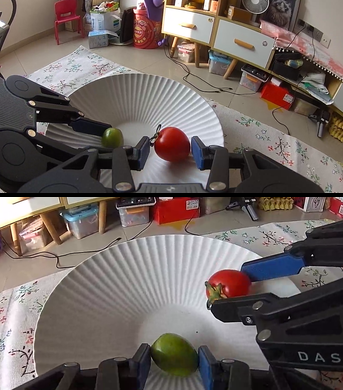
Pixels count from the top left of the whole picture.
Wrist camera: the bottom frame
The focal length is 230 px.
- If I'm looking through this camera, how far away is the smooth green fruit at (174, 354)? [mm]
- Around 142 millimetres.
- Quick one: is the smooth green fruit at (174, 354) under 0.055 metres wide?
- Yep
